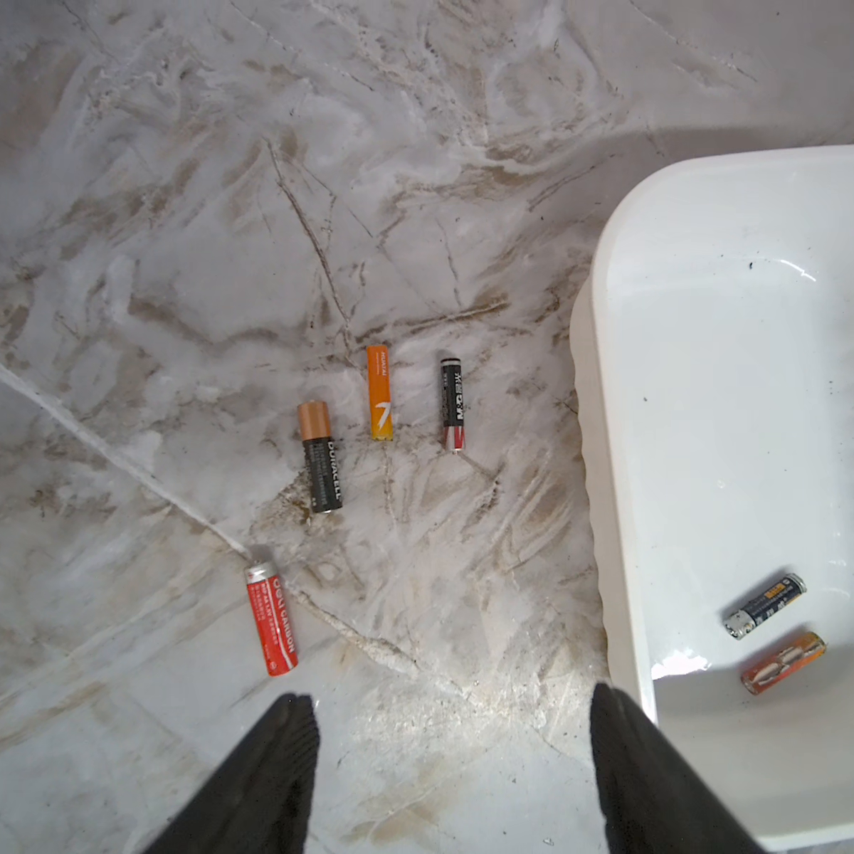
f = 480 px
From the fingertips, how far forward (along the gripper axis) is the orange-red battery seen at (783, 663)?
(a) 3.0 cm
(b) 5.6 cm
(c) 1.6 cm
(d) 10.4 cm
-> d
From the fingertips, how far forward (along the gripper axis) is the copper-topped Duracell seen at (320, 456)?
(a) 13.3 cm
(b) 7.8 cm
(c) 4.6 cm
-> a
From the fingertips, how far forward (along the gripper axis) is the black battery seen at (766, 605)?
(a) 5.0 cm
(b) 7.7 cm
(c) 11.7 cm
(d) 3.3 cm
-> c
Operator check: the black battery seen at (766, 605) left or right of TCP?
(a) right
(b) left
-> a
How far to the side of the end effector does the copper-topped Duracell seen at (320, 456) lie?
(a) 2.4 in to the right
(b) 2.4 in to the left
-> b
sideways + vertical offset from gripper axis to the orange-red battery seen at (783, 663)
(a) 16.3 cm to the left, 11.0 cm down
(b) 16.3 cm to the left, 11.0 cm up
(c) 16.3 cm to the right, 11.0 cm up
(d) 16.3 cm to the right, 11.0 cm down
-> d
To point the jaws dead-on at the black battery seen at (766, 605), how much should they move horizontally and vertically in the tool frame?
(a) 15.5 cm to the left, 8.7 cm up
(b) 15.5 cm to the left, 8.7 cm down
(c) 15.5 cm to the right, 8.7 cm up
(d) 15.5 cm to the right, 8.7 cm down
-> d
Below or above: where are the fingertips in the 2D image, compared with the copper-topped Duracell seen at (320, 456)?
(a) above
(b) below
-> b
